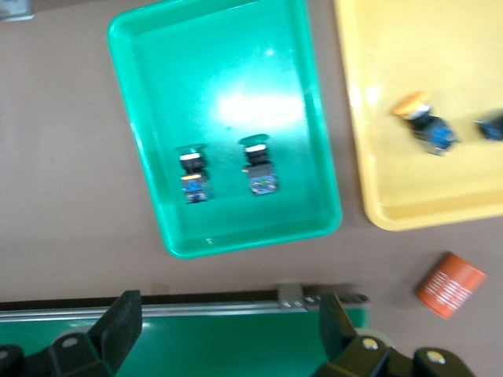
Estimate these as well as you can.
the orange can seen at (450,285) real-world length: 8 centimetres
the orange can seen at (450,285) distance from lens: 40 centimetres
